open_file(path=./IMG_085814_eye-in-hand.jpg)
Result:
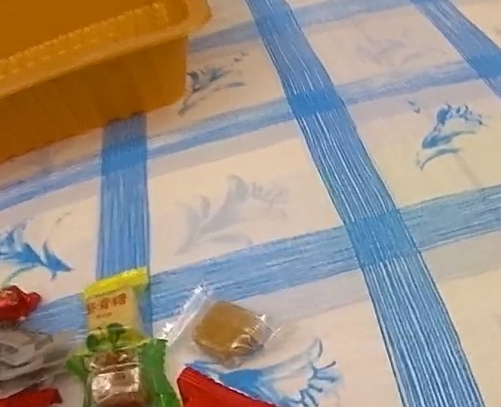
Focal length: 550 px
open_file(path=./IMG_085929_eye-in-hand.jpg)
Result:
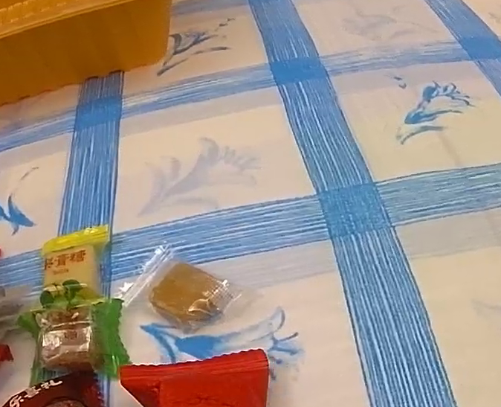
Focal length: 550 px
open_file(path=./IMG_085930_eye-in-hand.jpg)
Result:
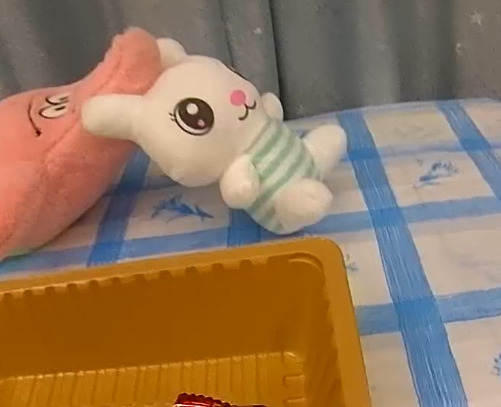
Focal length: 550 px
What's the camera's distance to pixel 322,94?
Pixel 322,94 appears at a camera distance of 64 cm.

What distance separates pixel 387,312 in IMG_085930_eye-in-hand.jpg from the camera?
The estimated depth of pixel 387,312 in IMG_085930_eye-in-hand.jpg from the camera is 35 cm.

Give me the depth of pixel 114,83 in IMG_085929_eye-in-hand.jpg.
The range from the camera to pixel 114,83 in IMG_085929_eye-in-hand.jpg is 32 cm.

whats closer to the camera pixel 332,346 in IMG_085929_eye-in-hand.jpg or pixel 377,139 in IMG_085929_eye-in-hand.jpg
When pixel 332,346 in IMG_085929_eye-in-hand.jpg and pixel 377,139 in IMG_085929_eye-in-hand.jpg are compared by distance to the camera, the closer is pixel 332,346 in IMG_085929_eye-in-hand.jpg.

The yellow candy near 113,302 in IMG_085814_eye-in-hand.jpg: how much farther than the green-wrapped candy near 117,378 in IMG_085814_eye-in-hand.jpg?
The depth gap between the green-wrapped candy near 117,378 in IMG_085814_eye-in-hand.jpg and the farther yellow candy near 113,302 in IMG_085814_eye-in-hand.jpg is 3 cm.

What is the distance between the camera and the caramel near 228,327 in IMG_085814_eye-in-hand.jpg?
The depth of the caramel near 228,327 in IMG_085814_eye-in-hand.jpg is 21 cm.

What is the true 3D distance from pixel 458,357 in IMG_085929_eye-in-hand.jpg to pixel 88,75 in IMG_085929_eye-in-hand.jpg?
Pixel 458,357 in IMG_085929_eye-in-hand.jpg and pixel 88,75 in IMG_085929_eye-in-hand.jpg are 26 cm apart.

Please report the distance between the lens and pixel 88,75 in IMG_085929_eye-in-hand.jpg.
The distance between the camera and pixel 88,75 in IMG_085929_eye-in-hand.jpg comes out to 33 cm.

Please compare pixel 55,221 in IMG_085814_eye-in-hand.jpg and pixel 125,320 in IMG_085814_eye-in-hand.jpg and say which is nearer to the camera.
In the comparison between pixel 55,221 in IMG_085814_eye-in-hand.jpg and pixel 125,320 in IMG_085814_eye-in-hand.jpg, the closer to the camera is pixel 125,320 in IMG_085814_eye-in-hand.jpg.

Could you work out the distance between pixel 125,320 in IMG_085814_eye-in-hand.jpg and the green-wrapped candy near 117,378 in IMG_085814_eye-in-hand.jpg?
The Euclidean distance from pixel 125,320 in IMG_085814_eye-in-hand.jpg to the green-wrapped candy near 117,378 in IMG_085814_eye-in-hand.jpg measures 3 cm.

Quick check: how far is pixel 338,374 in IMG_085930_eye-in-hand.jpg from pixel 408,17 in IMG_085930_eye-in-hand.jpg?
Between pixel 338,374 in IMG_085930_eye-in-hand.jpg and pixel 408,17 in IMG_085930_eye-in-hand.jpg, the distance is 50 cm.

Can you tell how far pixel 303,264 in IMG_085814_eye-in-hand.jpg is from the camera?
The camera is separated from pixel 303,264 in IMG_085814_eye-in-hand.jpg by 23 cm.

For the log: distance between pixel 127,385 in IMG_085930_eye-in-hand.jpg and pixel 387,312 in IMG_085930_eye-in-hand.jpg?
The direct distance between pixel 127,385 in IMG_085930_eye-in-hand.jpg and pixel 387,312 in IMG_085930_eye-in-hand.jpg works out to 17 cm.

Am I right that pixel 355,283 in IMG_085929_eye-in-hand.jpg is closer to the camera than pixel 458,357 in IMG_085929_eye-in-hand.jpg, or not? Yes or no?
no

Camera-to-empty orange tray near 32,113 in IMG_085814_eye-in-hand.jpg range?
The estimated depth of the empty orange tray near 32,113 in IMG_085814_eye-in-hand.jpg from the camera is 31 cm.

